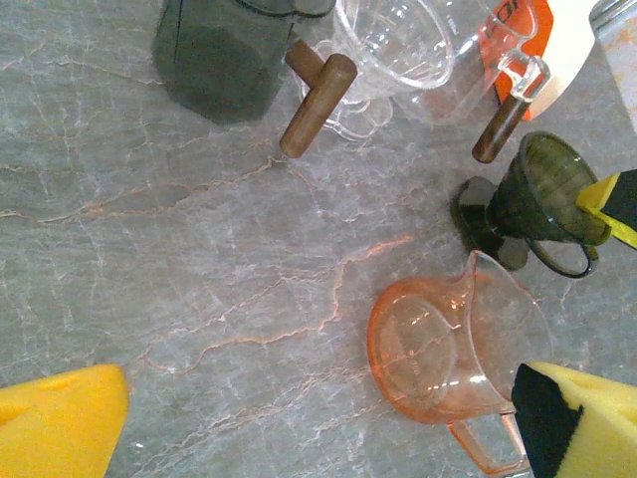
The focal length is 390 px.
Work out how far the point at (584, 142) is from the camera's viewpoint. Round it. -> Judging by eye, the point at (584, 142) is 55 cm from the camera.
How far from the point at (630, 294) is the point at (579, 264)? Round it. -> Straight-line distance, the point at (579, 264) to the point at (630, 294): 10 cm.
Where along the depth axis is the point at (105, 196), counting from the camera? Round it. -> The camera is separated from the point at (105, 196) by 23 cm.
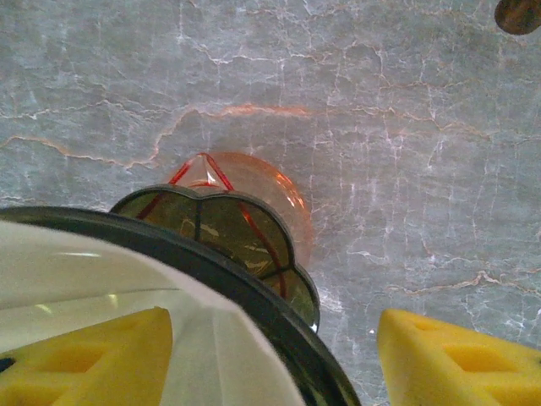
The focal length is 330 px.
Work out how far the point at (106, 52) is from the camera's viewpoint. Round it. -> Judging by eye, the point at (106, 52) is 20 cm from the camera.
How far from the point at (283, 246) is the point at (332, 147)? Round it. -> Straight-line distance, the point at (332, 147) to the point at (283, 246): 10 cm.
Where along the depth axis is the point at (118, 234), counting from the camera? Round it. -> The camera is separated from the point at (118, 234) by 7 cm.
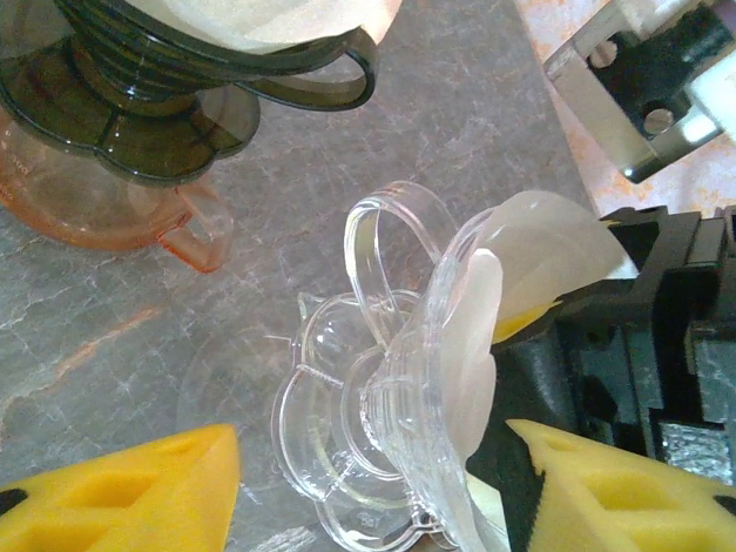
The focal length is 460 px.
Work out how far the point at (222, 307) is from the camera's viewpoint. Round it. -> Judging by eye, the point at (222, 307) is 26 cm from the camera.
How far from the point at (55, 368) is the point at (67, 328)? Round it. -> Straight-line distance, the point at (67, 328) to the point at (55, 368): 2 cm.
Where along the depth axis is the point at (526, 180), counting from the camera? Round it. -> The camera is separated from the point at (526, 180) by 50 cm.
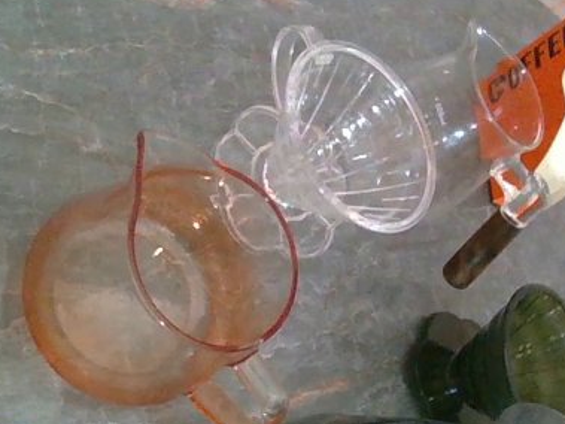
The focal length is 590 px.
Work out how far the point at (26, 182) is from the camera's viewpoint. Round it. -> Judging by eye, the point at (26, 182) is 28 cm from the camera.
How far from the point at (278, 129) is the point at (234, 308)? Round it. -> Straight-line distance, the point at (234, 308) to the point at (278, 129): 10 cm.
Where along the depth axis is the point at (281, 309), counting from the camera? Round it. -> The camera is separated from the point at (281, 309) by 24 cm.
